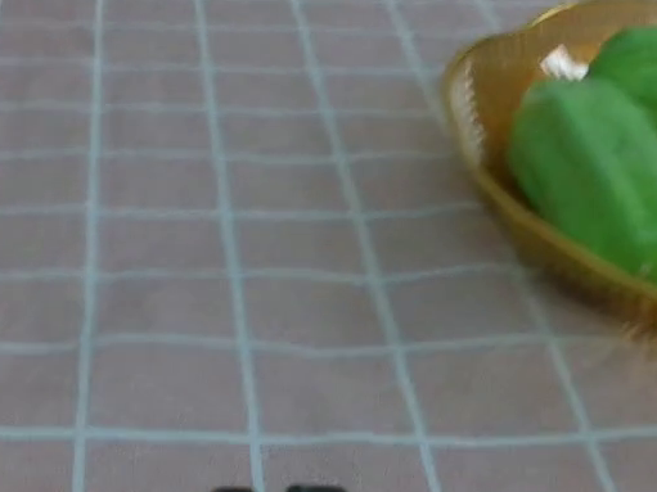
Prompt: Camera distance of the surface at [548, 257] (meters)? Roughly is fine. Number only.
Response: 0.38

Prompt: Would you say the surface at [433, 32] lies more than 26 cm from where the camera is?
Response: Yes.

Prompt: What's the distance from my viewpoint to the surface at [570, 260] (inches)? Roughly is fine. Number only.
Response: 14

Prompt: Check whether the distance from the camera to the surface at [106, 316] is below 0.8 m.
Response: Yes.

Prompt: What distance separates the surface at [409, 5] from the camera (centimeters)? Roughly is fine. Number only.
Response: 57

